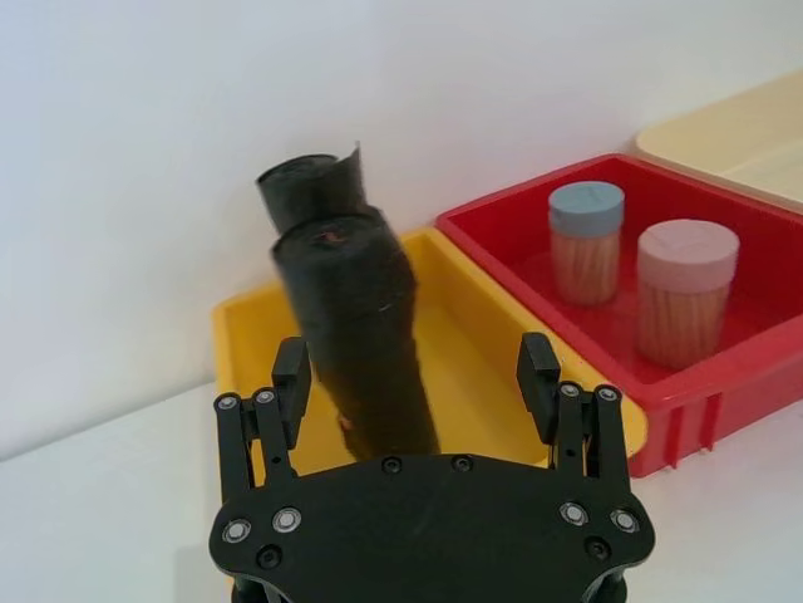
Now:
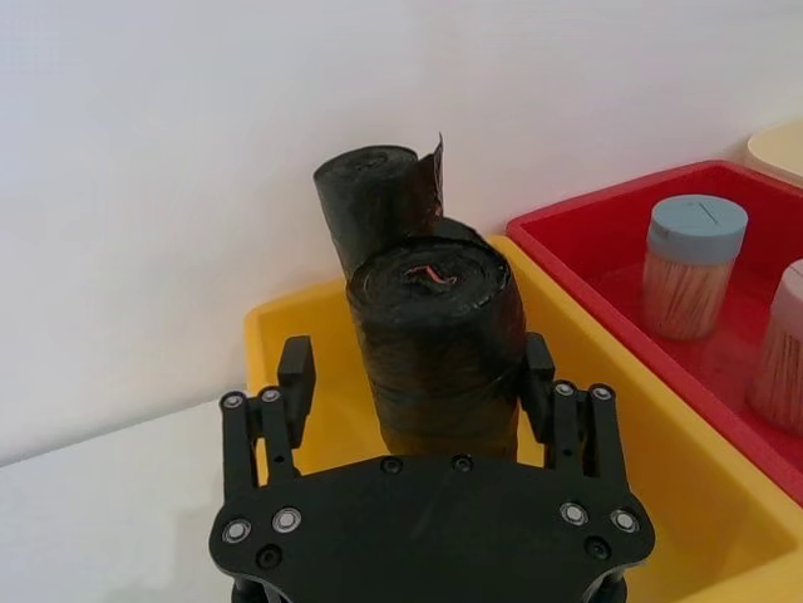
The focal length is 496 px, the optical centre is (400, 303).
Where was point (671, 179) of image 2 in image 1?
[574, 172]
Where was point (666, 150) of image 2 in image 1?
[569, 148]
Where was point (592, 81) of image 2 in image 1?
[494, 93]
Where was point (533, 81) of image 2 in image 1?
[443, 96]
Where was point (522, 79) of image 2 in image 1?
[433, 96]
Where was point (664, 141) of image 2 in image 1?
[565, 140]
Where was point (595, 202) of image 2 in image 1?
[509, 196]
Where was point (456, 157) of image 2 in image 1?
[383, 164]
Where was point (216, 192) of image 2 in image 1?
[177, 204]
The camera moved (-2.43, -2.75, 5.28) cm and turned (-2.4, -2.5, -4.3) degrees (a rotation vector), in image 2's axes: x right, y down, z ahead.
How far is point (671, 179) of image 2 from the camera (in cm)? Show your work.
Match in image 1: (574, 172)
Lens distortion: small
Corrected for the turn = (574, 172) rotated by (2.4, 2.5, 4.3) degrees = (611, 162)
Shift in x = 611 - 671 = -60 px
Pixels from centre = 611 - 400 = 211 px
Depth = (focal length * move right - pixels from centre * move ahead) / shift = (496 * (-2.43) - 211 * 5.28) / (-60) = (-1205.28 - 1114.08) / (-60) = -2319.36 / (-60) = 38.7 cm
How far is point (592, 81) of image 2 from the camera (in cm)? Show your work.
Match in image 1: (494, 93)
Lens distortion: small
Corrected for the turn = (494, 93) rotated by (2.4, 2.5, 4.3) degrees = (535, 75)
Shift in x = 535 - 592 = -57 px
Pixels from centre = 535 - 400 = 135 px
Depth = (focal length * move right - pixels from centre * move ahead) / shift = (496 * (-2.43) - 135 * 5.28) / (-57) = (-1205.28 - 712.8) / (-57) = -1918.08 / (-57) = 33.7 cm
